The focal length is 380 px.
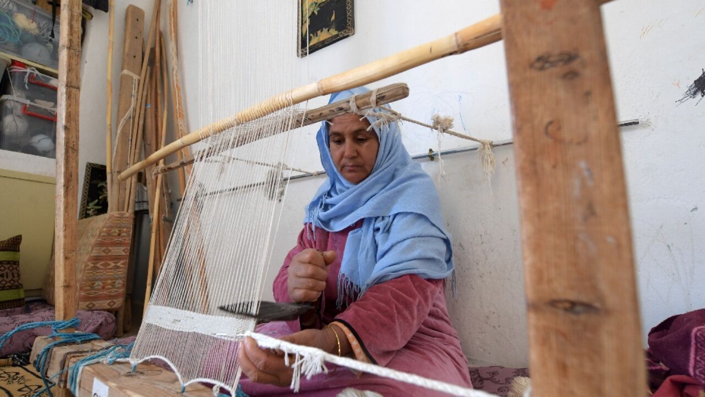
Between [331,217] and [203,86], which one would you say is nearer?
[331,217]

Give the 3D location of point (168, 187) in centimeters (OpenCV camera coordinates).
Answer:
(-151, -9, 312)

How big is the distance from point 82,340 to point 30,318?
1.00 m

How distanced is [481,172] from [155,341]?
4.24ft

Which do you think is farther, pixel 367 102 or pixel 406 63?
pixel 367 102

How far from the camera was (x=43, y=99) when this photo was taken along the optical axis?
292cm

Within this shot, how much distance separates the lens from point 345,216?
1.28m

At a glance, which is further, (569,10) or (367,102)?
(367,102)

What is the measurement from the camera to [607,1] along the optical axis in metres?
0.39

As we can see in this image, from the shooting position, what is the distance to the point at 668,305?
1.17 m

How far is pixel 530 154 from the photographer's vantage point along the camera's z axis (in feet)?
1.20

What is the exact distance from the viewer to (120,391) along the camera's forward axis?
0.84 metres

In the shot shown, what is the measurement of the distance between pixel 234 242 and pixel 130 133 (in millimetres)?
2609

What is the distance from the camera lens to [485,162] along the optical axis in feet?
4.92

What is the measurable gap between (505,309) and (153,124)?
301cm

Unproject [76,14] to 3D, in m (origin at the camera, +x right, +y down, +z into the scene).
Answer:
(-1.08, -0.72, 1.49)

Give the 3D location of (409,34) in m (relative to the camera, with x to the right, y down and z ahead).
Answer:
(0.28, -0.81, 1.87)

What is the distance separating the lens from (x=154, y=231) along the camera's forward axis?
2.45 m

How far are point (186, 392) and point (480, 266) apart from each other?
1163 millimetres

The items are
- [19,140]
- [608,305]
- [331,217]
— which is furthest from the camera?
[19,140]

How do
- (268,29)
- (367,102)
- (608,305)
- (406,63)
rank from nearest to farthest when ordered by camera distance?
(608,305)
(406,63)
(367,102)
(268,29)

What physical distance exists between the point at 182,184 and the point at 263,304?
2.33m

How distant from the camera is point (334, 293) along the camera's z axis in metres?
1.20
